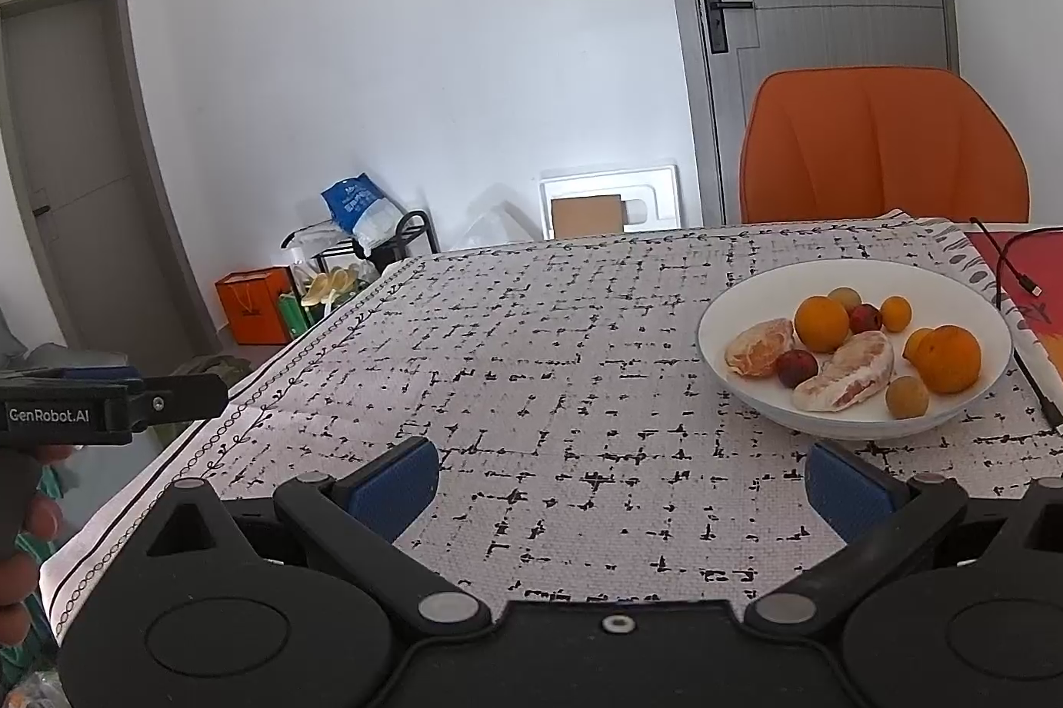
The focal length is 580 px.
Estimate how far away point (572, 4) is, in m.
1.673
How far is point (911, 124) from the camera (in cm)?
80.6
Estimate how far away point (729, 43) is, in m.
1.634
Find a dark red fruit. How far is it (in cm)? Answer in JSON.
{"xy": [796, 365], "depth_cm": 34.6}
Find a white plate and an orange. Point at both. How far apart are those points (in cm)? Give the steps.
White plate: at (938, 299), depth ≈ 37.6 cm
Orange: at (822, 323), depth ≈ 37.0 cm
Difference in the image plane ≈ 9.9 cm
Depth difference = 37.6 − 37.0 = 0.6 cm
Straight-line distance = √(difference in the image plane² + depth difference²) = √(9.9² + 0.6²) = 9.9 cm
